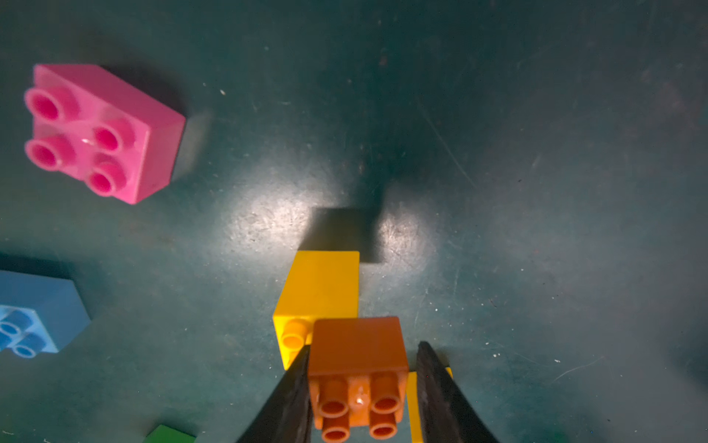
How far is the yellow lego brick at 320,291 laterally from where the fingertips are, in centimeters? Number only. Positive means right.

-1.7

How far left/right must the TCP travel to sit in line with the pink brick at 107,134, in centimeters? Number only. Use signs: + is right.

-8.3

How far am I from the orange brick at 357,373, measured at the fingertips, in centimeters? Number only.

2.2

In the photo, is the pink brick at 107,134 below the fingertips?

no

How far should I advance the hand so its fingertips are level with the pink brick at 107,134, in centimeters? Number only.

2.0

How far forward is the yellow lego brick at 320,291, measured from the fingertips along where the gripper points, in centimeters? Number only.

1.7

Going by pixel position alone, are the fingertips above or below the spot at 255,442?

above

